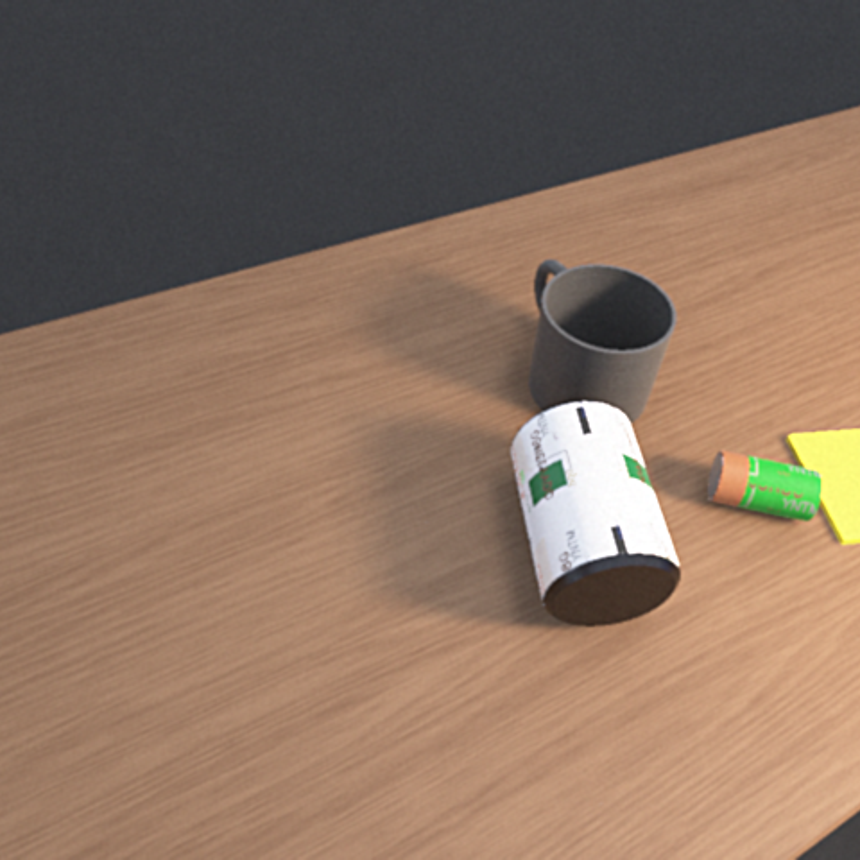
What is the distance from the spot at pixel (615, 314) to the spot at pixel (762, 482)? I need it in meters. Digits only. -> 0.16
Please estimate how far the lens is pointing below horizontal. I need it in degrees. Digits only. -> 50
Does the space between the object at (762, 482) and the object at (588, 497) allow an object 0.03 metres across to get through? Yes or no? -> Yes.
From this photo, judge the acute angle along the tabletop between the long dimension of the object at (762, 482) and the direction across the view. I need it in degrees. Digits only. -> 15
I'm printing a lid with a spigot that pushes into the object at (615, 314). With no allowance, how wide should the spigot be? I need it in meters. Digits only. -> 0.08
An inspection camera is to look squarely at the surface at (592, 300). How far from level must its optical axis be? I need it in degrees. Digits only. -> 0
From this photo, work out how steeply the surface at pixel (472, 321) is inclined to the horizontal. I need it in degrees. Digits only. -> 0
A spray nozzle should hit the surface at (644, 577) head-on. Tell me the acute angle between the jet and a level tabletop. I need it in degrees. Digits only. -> 0
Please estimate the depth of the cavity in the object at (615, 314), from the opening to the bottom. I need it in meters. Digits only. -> 0.07
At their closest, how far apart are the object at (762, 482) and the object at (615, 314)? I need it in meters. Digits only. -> 0.06
